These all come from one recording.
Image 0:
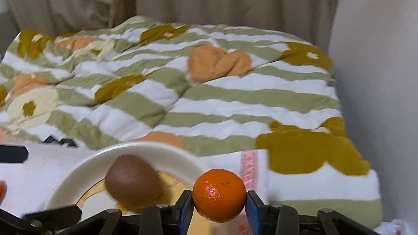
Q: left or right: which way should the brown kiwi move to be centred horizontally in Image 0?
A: Right.
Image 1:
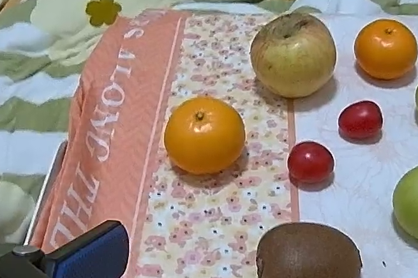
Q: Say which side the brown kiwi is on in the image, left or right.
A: Right.
